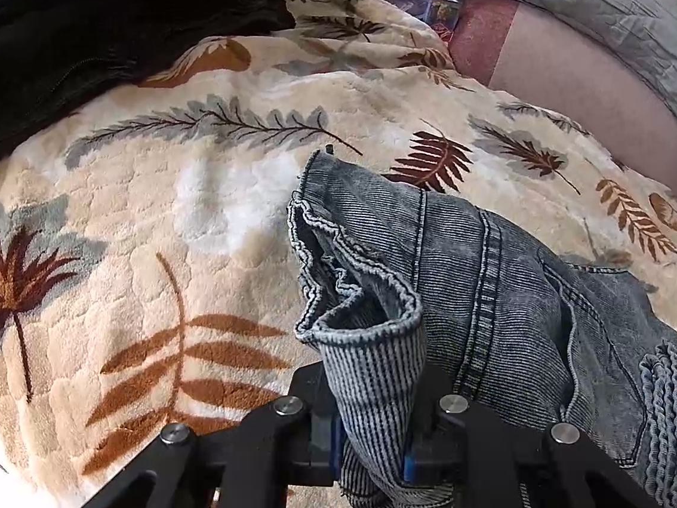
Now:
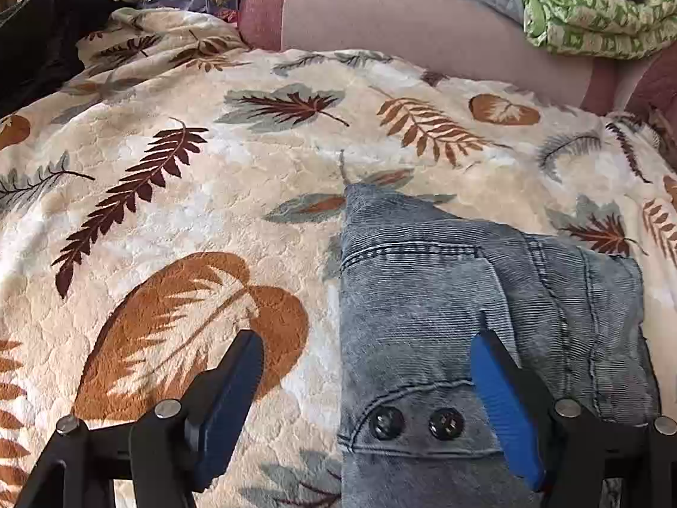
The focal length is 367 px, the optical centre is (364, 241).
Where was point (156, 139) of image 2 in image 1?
[417, 138]
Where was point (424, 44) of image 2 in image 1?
[614, 130]
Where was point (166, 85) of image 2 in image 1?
[407, 82]
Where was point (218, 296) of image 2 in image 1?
hidden
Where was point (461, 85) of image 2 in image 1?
[638, 178]
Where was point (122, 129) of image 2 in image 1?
[379, 111]
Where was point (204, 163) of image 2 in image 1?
[478, 185]
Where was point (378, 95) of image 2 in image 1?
[593, 170]
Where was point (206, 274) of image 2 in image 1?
hidden
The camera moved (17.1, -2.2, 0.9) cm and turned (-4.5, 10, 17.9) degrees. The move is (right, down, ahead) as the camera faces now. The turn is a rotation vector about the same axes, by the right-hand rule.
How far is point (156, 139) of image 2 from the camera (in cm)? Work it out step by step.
In image 1: (417, 138)
Lens distortion: too large to triangulate
Depth by eye ≈ 32.3 cm
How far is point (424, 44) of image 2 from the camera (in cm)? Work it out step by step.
In image 1: (614, 130)
Lens distortion: too large to triangulate
Depth by eye ≈ 58.7 cm
